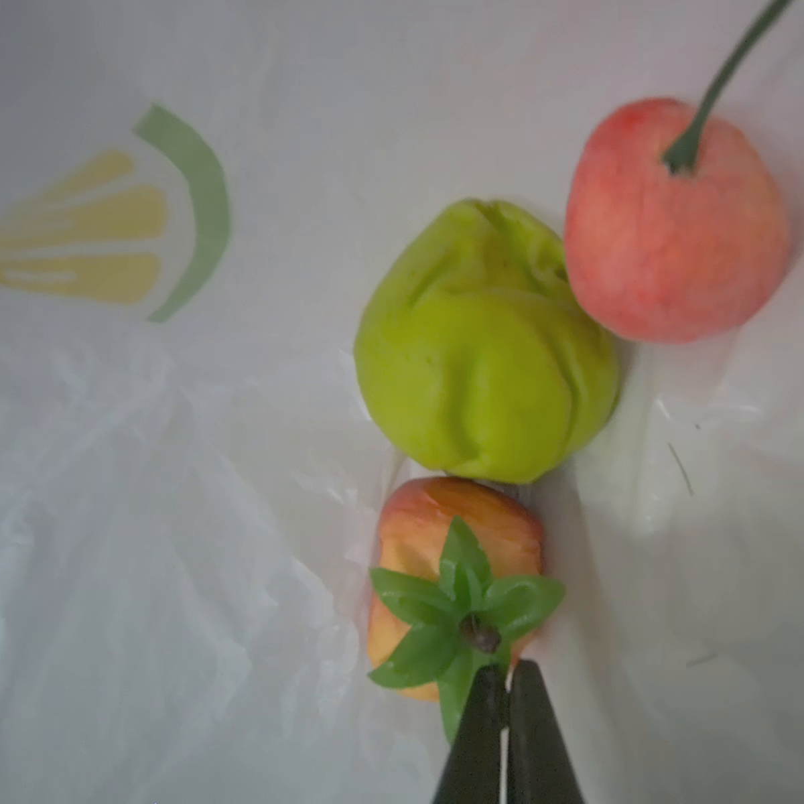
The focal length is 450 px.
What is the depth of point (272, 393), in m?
0.202
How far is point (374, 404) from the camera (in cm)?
12.8
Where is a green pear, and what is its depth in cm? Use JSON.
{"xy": [488, 370], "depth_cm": 11.7}
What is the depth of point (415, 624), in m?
0.102
